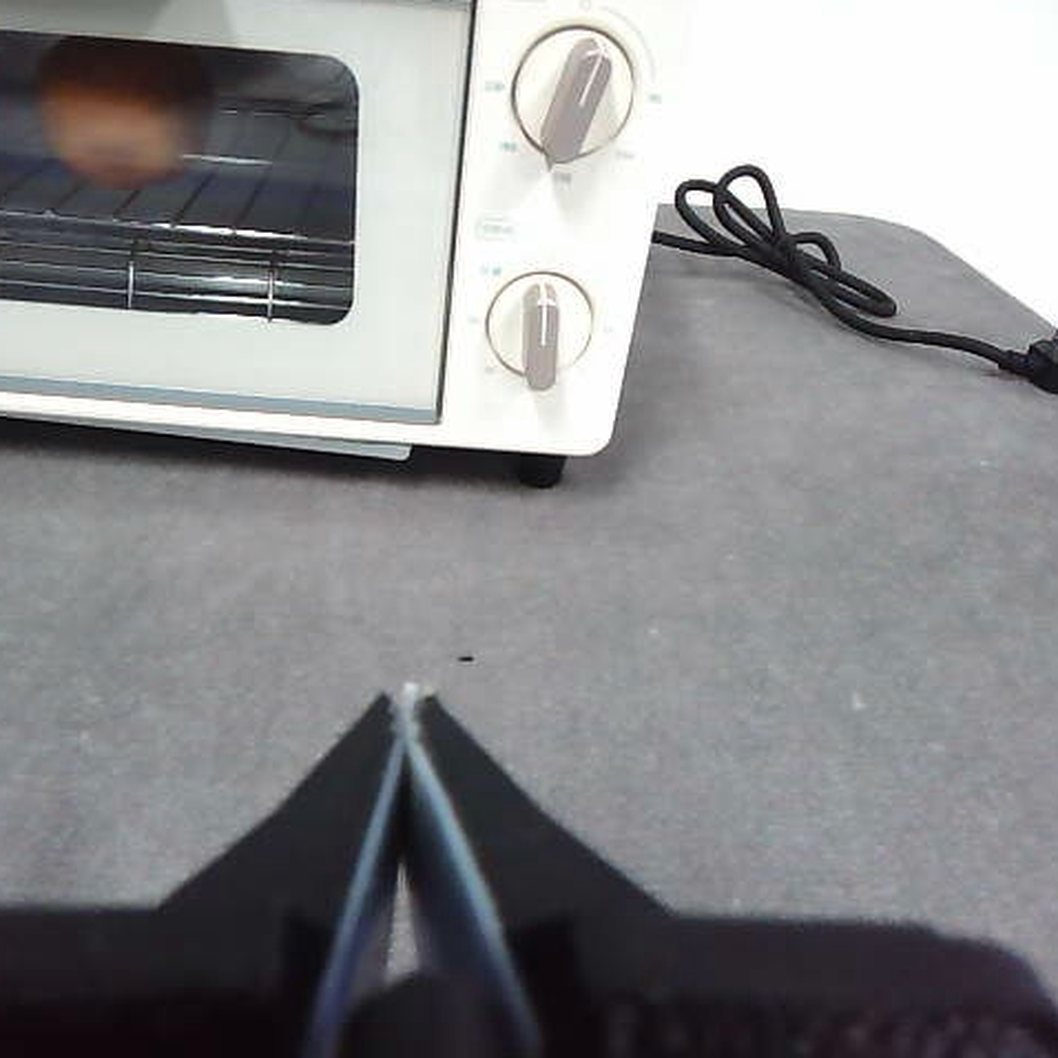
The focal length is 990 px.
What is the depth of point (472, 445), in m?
0.38
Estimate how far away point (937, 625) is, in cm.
35.4
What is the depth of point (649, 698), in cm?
31.2
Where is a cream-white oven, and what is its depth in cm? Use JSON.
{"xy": [335, 222], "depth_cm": 33.5}
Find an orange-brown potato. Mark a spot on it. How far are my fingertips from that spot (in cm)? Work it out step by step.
Where the fingertips would meet: pixel (413, 716), depth ≈ 13.4 cm
Orange-brown potato: pixel (127, 105), depth ≈ 31.7 cm
Ahead = object depth − fingertip depth = 31.7 − 13.4 = 18.3 cm
Right of the fingertips ≈ -9.0 cm
Down from the fingertips ≈ -15.8 cm
Straight-line distance = √(ahead² + right² + down²) = √(18.3² + (-9.0)² + (-15.8)²) = 25.8 cm
